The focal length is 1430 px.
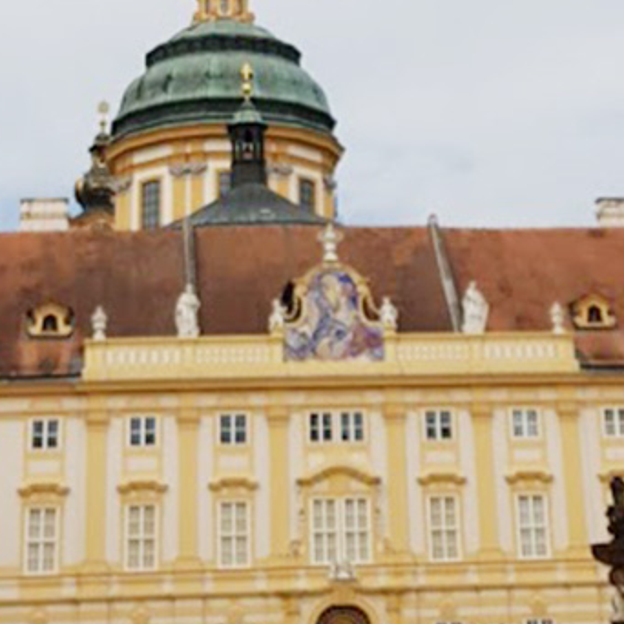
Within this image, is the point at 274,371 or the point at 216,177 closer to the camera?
the point at 274,371

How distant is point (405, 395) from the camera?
42.5m

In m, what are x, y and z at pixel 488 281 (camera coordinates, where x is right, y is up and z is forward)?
(5.63, 0.96, 46.33)

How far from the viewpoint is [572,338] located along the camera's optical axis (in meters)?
43.6

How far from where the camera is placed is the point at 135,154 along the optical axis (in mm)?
59815

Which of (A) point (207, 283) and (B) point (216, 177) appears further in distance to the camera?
(B) point (216, 177)

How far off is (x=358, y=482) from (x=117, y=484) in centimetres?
699

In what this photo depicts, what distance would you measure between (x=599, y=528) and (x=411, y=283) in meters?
9.73

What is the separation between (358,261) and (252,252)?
347cm

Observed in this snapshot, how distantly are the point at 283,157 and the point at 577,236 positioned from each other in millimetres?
14742

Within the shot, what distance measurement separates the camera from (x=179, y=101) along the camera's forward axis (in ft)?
196

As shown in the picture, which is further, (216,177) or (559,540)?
(216,177)

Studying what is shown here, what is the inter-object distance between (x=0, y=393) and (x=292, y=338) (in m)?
8.84

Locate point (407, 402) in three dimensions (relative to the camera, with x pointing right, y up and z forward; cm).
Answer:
(281, -267, 4248)

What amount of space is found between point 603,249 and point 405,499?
39.5ft

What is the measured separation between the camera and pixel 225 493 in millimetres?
41530

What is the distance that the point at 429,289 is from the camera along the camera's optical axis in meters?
45.7

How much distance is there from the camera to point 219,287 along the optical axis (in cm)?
4554

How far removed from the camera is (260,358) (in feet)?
140

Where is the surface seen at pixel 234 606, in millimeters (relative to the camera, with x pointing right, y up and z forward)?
(-2208, -8364, 40564)

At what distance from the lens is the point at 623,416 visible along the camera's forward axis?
142ft
